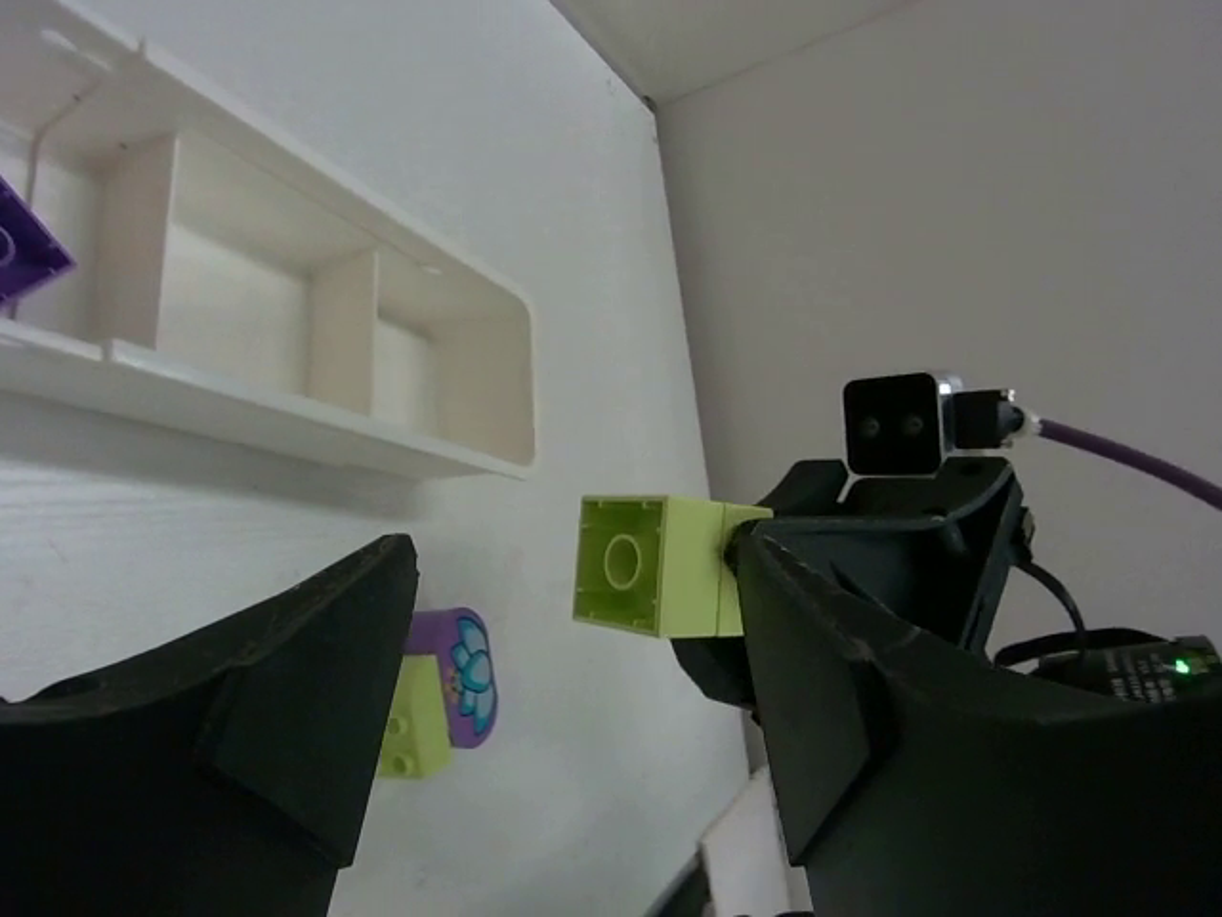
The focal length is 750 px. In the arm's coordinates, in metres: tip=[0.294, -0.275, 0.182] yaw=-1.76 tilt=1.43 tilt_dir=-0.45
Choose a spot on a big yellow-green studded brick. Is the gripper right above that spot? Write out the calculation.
Big yellow-green studded brick: pixel (413, 744)
Spot straight below the gripper: (83, 630)
Offset right in the picture ≈ 0.122 m
Offset up in the picture ≈ -0.030 m
Picture right, in the arm's axes = (cos(yaw), sin(yaw)) = (cos(-1.76), sin(-1.76)) = (-0.188, -0.982)
Picture up, in the arm's axes = (-sin(yaw), cos(yaw)) = (0.982, -0.188)
Move = offset right × picture right + offset up × picture up = 0.122 × (-0.188, -0.982) + (-0.030) × (0.982, -0.188) = (-0.052, -0.114) m
Goal = tip + move = (0.294, -0.275) + (-0.052, -0.114) = (0.242, -0.389) m
Distance to move = √((-0.052)² + (-0.114)²) = 0.125 m
Lined up (within 0.02 m)? 0.125 ≥ 0.02, so no
